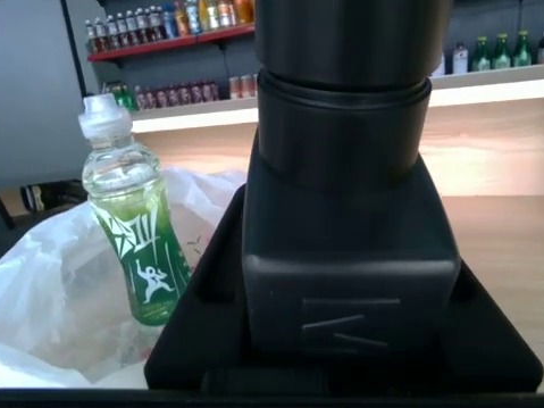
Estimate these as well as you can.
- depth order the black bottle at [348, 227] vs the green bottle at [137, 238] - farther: green bottle
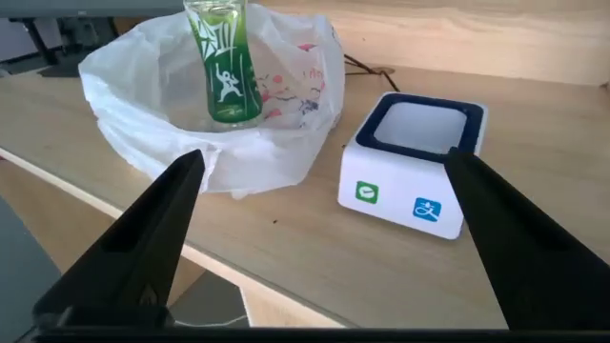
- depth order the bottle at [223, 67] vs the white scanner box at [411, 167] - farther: bottle
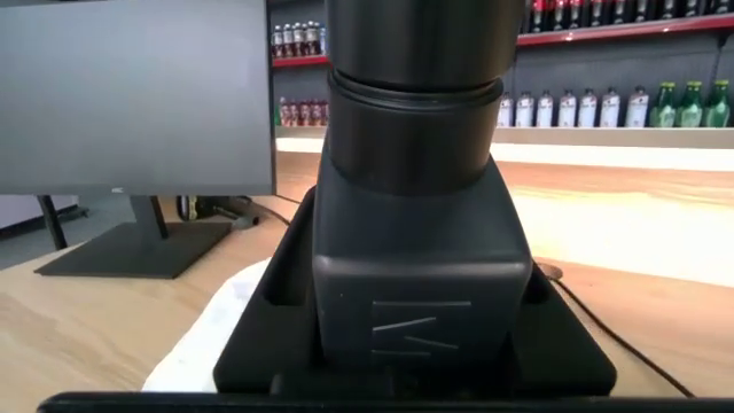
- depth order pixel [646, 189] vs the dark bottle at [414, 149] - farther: pixel [646, 189]
